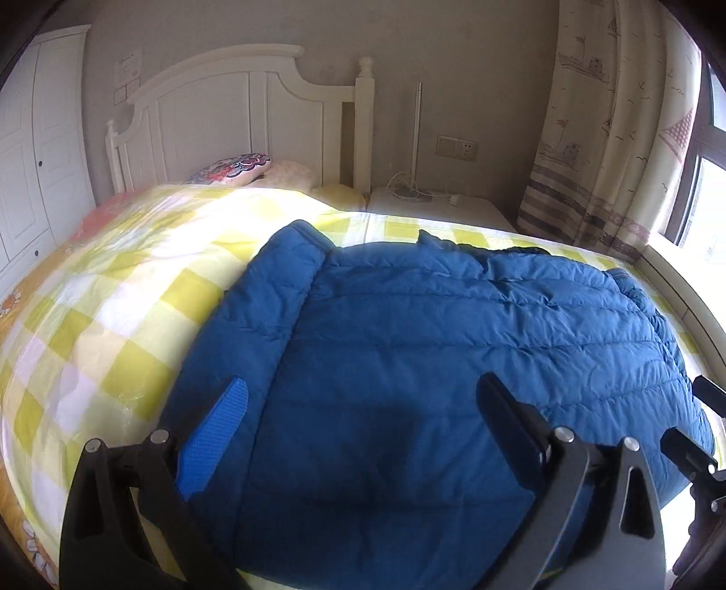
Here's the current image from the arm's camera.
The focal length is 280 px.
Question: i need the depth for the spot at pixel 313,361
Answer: 166 mm.

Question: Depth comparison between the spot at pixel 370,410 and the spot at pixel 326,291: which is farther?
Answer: The spot at pixel 326,291.

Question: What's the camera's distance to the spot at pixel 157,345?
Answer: 206 mm.

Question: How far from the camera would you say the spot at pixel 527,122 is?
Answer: 852 mm.

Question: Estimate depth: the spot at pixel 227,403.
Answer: 93 mm.

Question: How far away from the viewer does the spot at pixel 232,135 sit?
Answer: 983 mm.

